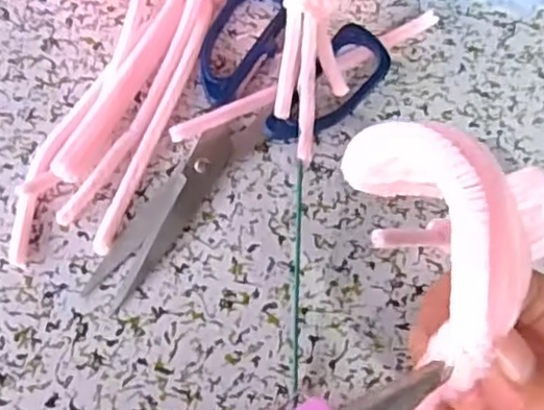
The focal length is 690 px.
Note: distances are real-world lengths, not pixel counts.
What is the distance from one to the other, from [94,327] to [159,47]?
0.14 m

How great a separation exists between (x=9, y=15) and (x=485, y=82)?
0.25 m

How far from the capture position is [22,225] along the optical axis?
0.31 metres

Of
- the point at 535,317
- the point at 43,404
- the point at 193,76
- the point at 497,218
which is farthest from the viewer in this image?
the point at 193,76

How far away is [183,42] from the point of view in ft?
1.14

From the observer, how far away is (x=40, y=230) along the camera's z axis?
311mm

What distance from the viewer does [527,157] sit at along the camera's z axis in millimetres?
332

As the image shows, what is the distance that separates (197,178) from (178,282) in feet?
0.16

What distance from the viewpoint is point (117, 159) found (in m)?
0.32

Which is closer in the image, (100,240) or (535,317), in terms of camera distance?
(535,317)

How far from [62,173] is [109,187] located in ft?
0.07

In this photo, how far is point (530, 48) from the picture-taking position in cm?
35.8

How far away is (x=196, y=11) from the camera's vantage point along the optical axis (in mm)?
354

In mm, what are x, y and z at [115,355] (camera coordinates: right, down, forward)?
(-65, 62, 290)

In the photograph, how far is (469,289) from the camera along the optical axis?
13.5 centimetres

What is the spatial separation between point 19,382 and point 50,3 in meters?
0.20

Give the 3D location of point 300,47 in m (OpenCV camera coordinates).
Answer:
(0.013, -0.073, 0.318)

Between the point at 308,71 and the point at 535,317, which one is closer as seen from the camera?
the point at 535,317

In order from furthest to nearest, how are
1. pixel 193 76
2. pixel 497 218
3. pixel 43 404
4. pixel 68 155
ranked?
pixel 193 76 > pixel 68 155 > pixel 43 404 > pixel 497 218

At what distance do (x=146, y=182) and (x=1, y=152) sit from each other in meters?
0.07

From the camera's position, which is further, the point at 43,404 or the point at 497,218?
the point at 43,404

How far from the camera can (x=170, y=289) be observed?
301 millimetres

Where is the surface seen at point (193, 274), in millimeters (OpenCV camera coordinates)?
(-35, 31, 305)
